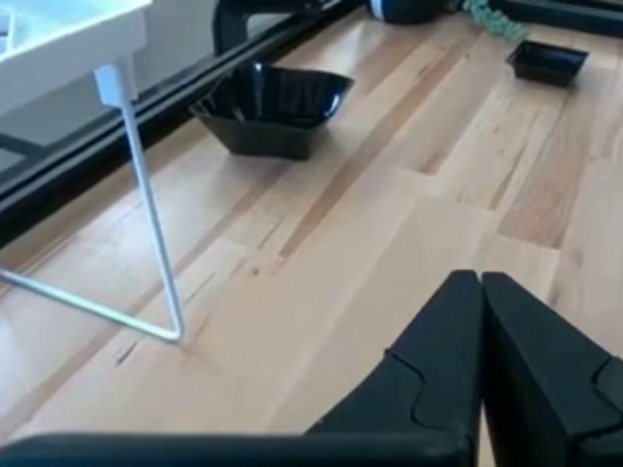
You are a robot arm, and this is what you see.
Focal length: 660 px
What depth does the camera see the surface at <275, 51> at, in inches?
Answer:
23.3
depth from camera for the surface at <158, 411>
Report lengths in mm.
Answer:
286
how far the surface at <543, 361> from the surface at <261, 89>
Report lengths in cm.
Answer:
44.8
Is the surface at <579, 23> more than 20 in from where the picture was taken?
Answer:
yep
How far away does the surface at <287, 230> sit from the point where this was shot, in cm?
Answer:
38.3
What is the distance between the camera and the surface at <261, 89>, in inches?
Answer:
19.6
